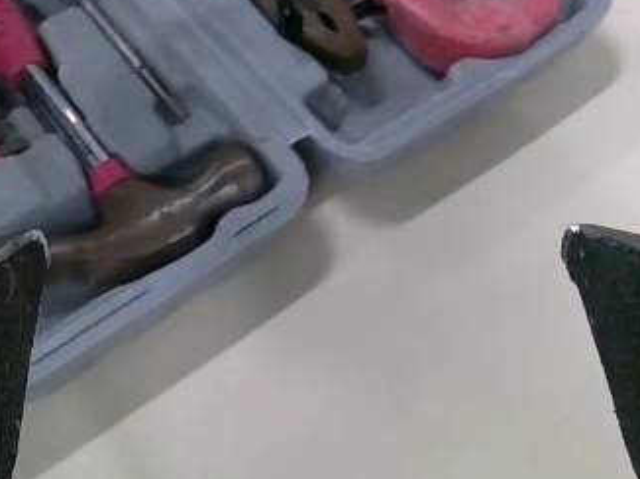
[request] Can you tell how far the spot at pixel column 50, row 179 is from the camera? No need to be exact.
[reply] 0.21 m.
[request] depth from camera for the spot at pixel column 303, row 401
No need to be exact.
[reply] 0.21 m.
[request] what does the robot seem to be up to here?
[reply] It looks like the open gripper is positioned near a tool kit, possibly to pick something up.
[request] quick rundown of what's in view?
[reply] An open grey tool case holding a hammer, a metal shaft, a rounded pink item and a dark tool, on a pale surface, with two dark gripper jaws at the edges.
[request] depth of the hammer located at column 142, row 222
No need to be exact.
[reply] 0.21 m.
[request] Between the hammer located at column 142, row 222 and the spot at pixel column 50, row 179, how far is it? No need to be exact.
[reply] 0.03 m.
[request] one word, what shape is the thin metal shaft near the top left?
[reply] Cylindrical
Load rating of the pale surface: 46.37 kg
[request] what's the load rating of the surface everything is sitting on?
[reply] 46.37 kg
